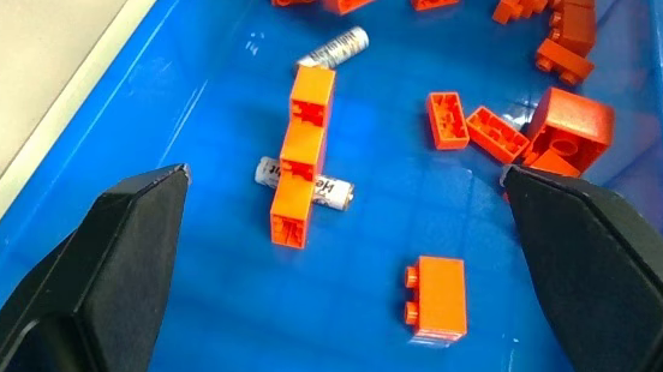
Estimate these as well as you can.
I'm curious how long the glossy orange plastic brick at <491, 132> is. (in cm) Around 3.0 cm.
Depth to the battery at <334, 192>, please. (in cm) Around 21.5 cm.
